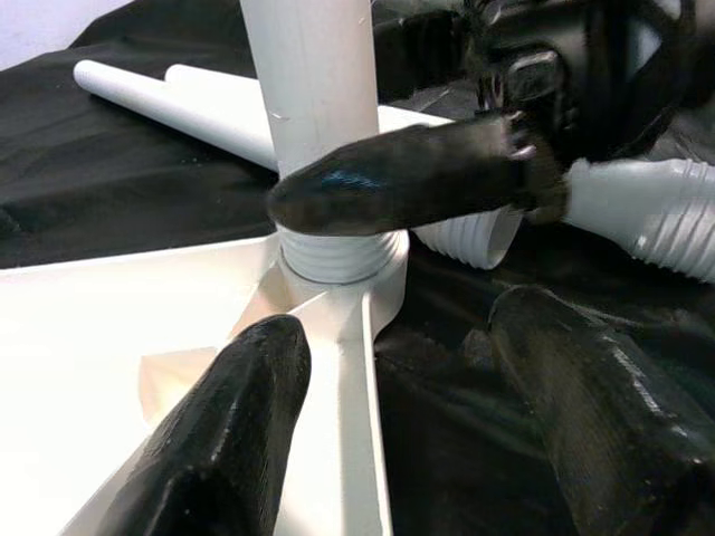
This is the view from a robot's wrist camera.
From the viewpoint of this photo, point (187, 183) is 31.3 centimeters away.
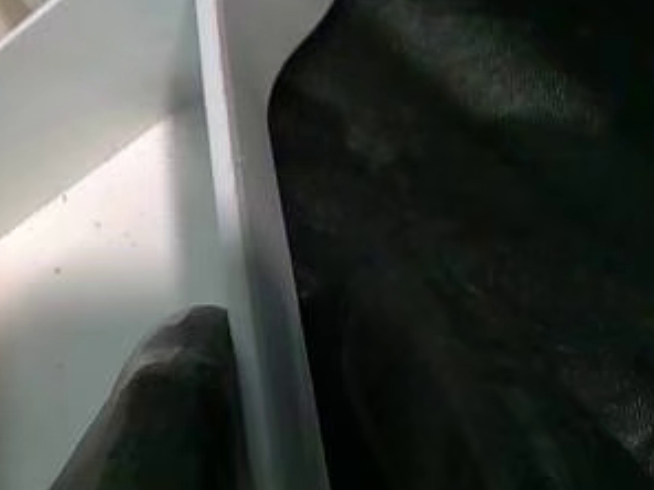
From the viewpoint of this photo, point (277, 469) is 8.3 centimeters away.
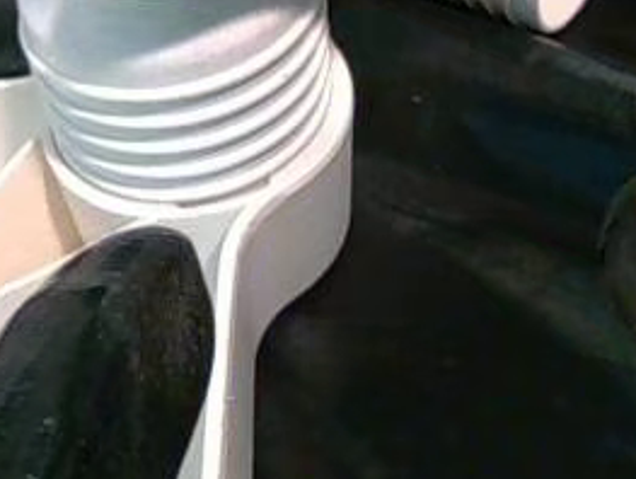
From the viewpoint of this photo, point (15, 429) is 6.7 centimeters away.
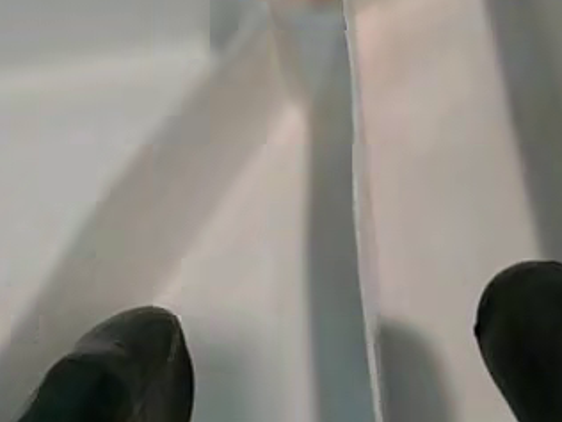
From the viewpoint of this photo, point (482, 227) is 15.6 centimeters away.
